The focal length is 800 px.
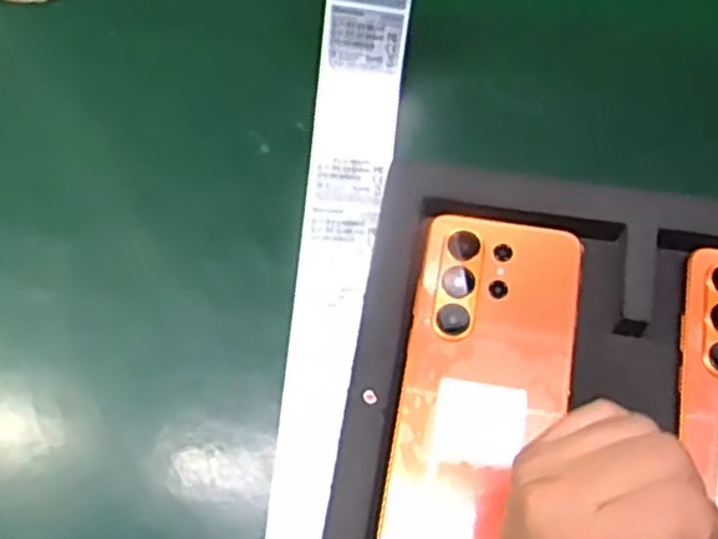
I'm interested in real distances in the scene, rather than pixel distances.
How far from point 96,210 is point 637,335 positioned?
29.0 centimetres

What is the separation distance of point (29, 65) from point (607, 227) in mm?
342

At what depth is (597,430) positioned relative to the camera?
0.262 meters

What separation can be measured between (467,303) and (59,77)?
277mm

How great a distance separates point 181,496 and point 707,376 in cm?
25.7

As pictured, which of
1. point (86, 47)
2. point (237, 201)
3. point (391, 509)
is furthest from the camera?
point (86, 47)

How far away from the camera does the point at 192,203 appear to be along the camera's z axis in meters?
0.440

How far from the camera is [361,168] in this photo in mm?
439

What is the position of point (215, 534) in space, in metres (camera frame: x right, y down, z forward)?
(-0.068, 0.126, 0.375)

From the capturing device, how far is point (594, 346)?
389mm

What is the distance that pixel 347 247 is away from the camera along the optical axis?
421 millimetres

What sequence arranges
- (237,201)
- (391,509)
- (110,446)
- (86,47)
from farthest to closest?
(86,47) → (237,201) → (110,446) → (391,509)

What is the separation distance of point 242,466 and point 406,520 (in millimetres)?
89

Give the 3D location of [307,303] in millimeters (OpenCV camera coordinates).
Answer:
(-26, 18, 411)

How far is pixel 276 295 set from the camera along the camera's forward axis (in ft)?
1.364

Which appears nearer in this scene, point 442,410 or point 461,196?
point 442,410

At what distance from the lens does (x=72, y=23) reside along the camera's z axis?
49.4cm

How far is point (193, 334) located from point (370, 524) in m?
0.137

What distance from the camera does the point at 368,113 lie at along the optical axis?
1.463 ft

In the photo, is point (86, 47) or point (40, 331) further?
point (86, 47)

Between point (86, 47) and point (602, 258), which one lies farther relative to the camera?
point (86, 47)

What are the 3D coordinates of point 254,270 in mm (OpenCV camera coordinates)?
(-55, 1, 422)

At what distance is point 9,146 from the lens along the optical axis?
461 millimetres
